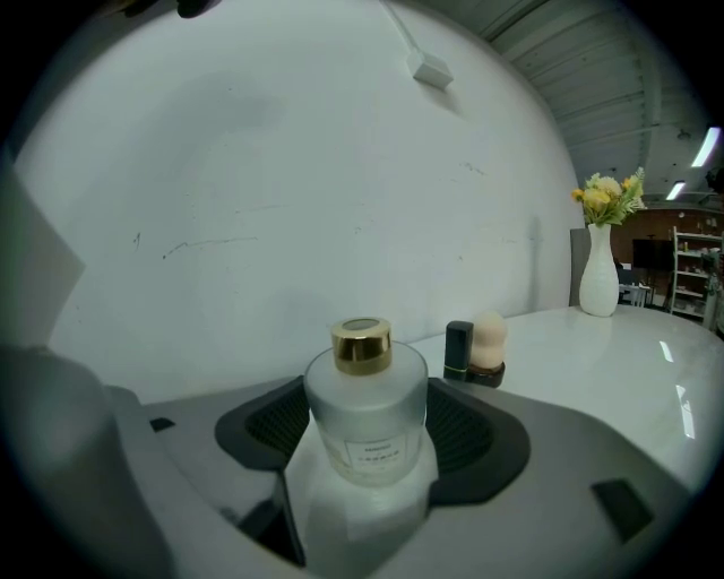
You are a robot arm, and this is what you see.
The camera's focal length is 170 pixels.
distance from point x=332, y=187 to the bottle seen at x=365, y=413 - 9 inches
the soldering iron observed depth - no soldering iron visible
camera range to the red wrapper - red wrapper not visible
